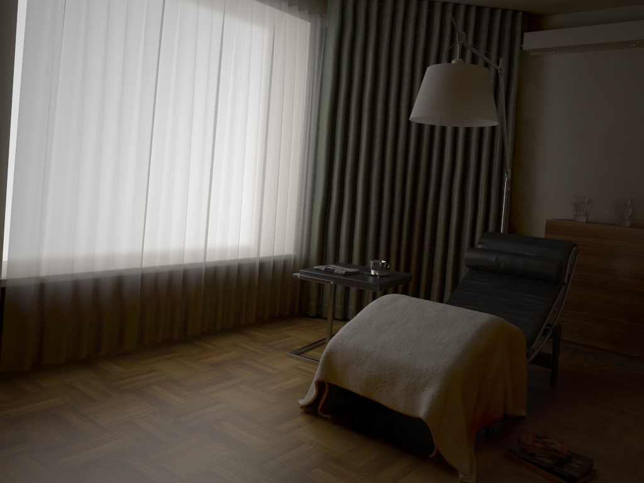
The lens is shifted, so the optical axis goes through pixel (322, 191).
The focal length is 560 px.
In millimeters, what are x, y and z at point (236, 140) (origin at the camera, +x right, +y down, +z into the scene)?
(-558, -334, 3637)

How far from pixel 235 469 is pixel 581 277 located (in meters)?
2.75

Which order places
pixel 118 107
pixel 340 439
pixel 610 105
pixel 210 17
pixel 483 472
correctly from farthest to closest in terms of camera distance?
pixel 610 105
pixel 210 17
pixel 118 107
pixel 340 439
pixel 483 472

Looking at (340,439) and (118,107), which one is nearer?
(340,439)

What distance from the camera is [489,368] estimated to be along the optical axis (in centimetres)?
237

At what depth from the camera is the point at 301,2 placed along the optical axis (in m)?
4.12

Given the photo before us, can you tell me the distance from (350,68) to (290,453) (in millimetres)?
2871

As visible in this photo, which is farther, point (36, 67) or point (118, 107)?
point (118, 107)

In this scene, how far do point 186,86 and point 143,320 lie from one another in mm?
1389

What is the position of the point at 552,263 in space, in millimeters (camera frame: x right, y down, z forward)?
(1314, 409, 3167)

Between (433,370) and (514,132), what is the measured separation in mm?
2667

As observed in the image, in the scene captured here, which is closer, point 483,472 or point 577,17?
point 483,472

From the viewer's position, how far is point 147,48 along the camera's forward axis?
3060 mm

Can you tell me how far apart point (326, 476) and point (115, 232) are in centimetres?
170

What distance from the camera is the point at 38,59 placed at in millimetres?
2637

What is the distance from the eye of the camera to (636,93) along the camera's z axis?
3972mm

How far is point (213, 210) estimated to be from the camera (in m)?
3.53

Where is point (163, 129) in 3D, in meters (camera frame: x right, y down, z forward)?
(-0.91, -0.36, 3.18)

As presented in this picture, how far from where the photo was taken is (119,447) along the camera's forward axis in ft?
6.88

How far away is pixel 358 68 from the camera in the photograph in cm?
415

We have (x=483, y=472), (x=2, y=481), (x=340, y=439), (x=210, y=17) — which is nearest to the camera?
(x=2, y=481)

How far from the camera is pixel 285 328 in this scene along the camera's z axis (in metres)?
3.89

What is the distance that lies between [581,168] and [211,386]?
311cm
